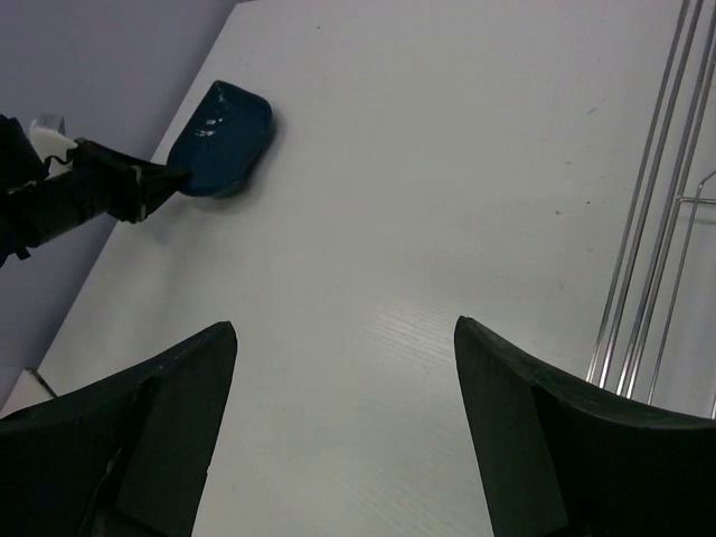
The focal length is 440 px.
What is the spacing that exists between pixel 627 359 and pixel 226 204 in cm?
47.5

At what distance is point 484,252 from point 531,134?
4.47 inches

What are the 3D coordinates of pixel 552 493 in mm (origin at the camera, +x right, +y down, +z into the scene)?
(33, 38, 75)

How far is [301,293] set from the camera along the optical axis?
0.452 meters

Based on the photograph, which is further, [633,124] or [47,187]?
[47,187]

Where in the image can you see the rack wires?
(640, 225)

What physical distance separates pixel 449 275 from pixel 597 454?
31.6 cm

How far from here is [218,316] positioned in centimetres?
50.4

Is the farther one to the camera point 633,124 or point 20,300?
point 20,300

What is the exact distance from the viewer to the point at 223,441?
435 mm

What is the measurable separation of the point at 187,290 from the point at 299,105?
10.86 inches

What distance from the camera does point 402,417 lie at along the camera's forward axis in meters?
0.349

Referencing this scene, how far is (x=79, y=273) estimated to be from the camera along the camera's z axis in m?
0.712

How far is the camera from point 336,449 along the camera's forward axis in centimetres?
36.9

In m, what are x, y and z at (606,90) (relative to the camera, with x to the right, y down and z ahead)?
(0.203, -0.150, 0.360)

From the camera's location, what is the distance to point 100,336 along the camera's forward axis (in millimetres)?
620

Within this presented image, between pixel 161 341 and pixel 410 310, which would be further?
pixel 161 341

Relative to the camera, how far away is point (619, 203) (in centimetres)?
32.3
